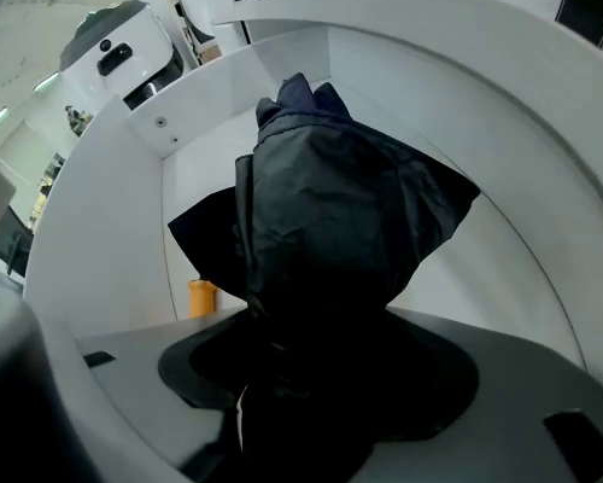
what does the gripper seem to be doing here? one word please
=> grasping
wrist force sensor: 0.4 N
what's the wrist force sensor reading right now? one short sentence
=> the wrist force sensor reads 0.4 N.
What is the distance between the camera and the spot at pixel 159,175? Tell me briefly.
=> 21 centimeters.
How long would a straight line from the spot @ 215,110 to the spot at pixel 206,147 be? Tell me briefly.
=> Estimated: 5 centimeters.
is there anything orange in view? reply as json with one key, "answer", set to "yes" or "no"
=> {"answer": "yes"}
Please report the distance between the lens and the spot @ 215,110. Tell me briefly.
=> Looks like 20 centimeters.
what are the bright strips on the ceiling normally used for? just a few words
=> lighting up the room
